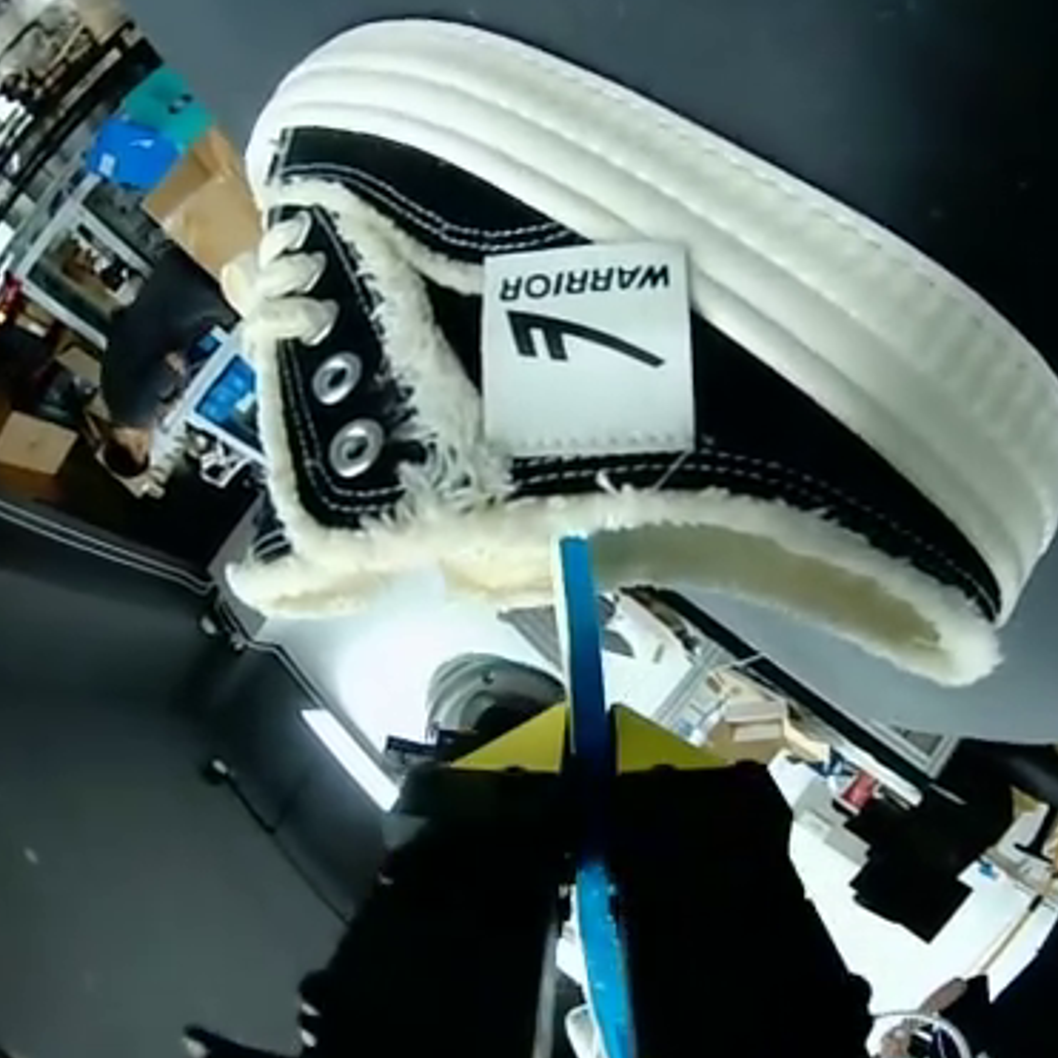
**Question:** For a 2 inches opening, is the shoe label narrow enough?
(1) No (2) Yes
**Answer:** 2

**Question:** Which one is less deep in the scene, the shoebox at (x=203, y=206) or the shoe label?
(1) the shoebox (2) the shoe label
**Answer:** 2

